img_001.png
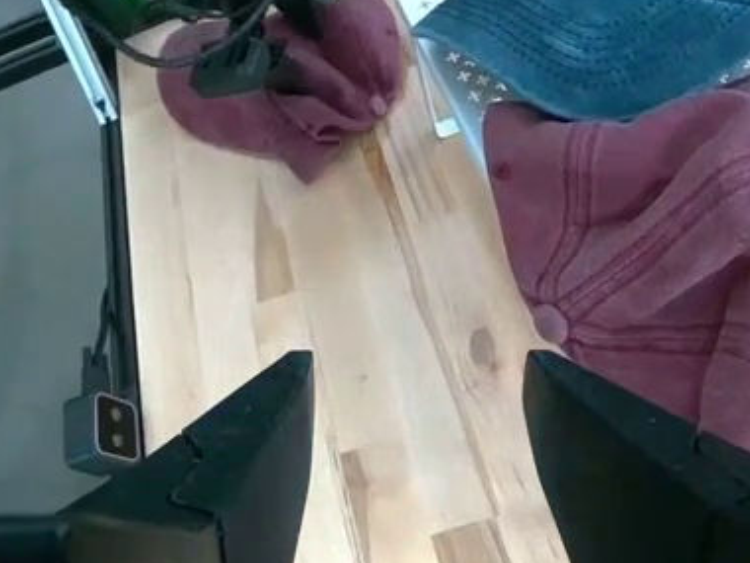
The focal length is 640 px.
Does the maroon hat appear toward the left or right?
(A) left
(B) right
(B)

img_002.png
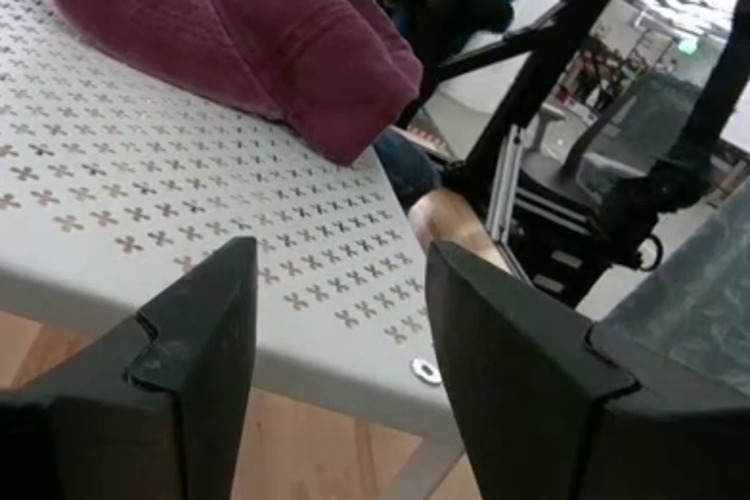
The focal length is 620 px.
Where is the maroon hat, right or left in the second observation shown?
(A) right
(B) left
(B)

